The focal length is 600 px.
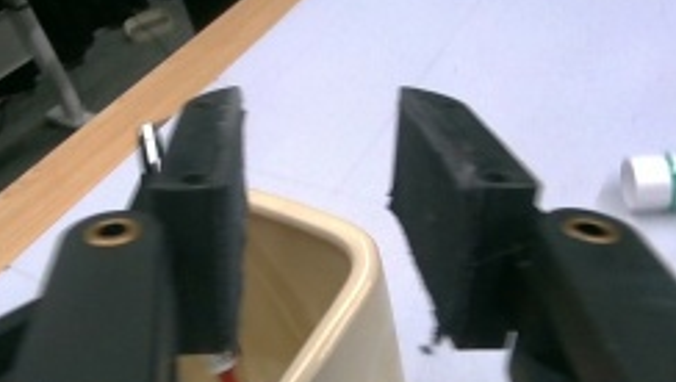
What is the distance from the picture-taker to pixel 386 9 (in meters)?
0.485

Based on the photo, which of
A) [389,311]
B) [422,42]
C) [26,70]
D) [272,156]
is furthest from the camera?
[26,70]

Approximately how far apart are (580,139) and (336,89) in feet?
0.516

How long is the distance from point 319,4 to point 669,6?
259 millimetres

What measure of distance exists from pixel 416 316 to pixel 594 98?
182 millimetres

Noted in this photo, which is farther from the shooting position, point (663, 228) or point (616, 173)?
point (616, 173)

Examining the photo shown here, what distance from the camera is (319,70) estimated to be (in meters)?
0.433

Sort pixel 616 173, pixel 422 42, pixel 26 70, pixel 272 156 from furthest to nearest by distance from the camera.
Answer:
1. pixel 26 70
2. pixel 422 42
3. pixel 272 156
4. pixel 616 173

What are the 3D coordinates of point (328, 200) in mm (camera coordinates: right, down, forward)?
(-6, 5, 329)

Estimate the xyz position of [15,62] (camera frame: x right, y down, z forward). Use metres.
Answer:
(-0.890, -0.355, 1.579)

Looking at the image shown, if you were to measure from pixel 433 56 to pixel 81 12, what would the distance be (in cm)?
193.8

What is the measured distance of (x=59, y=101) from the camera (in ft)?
5.516

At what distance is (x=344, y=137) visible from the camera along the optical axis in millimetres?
368

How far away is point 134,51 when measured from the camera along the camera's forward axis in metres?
2.053

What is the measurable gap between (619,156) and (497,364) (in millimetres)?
140

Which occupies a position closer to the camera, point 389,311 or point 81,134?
point 389,311

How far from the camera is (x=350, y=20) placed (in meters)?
0.483

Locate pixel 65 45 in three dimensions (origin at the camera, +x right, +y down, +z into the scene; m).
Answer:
(-0.944, -0.503, 1.996)

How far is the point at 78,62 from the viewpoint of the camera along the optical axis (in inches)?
81.00

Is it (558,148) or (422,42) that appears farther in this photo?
(422,42)

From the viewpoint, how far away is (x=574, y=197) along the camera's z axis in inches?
11.91

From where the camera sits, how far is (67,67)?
6.611 feet

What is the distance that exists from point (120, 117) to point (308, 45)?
0.159 meters
